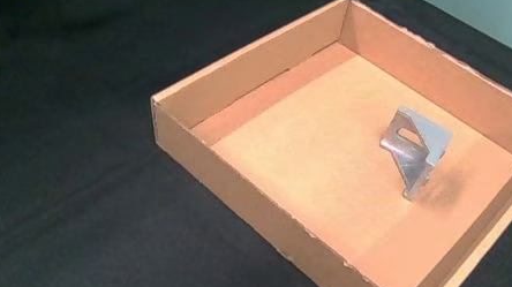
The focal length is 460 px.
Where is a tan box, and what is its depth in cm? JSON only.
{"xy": [277, 126], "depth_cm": 32.7}
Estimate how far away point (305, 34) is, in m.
0.352
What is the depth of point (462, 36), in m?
0.425
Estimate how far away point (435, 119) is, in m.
0.352
